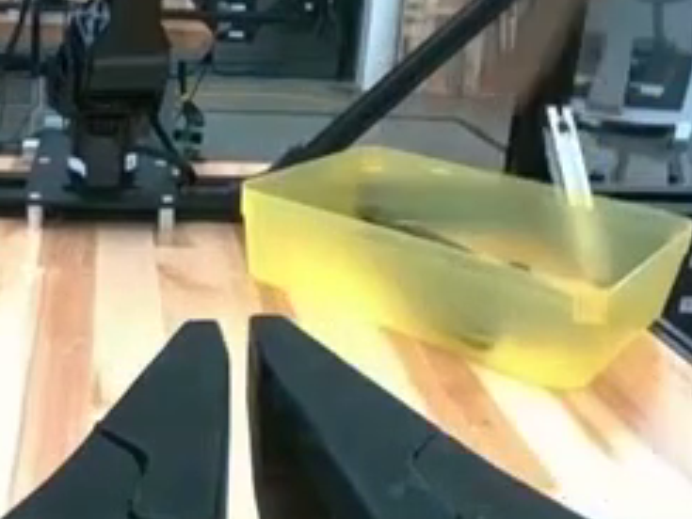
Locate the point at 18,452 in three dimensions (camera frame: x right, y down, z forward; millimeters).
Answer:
(-157, 94, 424)

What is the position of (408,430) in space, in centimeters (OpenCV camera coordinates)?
(0.5, 1.4, 7.9)

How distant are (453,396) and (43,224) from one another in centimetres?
36.5

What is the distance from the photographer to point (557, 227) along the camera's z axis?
2.353 feet

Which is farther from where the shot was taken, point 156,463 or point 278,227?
point 278,227

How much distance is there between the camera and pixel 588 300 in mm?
541

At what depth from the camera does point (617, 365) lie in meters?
0.601

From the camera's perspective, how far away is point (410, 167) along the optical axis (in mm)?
798

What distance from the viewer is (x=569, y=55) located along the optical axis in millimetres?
789

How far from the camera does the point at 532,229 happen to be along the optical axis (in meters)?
0.729

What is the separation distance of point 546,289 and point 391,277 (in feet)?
0.316

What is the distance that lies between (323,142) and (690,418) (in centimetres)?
34.7

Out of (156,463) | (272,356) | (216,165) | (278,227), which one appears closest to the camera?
(156,463)

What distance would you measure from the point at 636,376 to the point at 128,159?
0.414m

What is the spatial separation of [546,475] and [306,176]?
0.318m

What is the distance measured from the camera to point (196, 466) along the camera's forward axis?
6.9 cm

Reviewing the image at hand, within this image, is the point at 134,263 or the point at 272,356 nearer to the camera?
the point at 272,356

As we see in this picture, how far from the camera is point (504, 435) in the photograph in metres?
0.504

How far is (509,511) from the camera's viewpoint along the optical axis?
67mm

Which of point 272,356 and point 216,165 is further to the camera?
point 216,165

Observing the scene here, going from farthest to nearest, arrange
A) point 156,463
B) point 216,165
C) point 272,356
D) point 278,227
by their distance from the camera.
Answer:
point 216,165 > point 278,227 > point 272,356 > point 156,463

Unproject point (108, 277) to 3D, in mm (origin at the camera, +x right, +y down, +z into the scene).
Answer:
(-169, 14, 634)

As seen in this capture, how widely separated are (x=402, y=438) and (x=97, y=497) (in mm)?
26
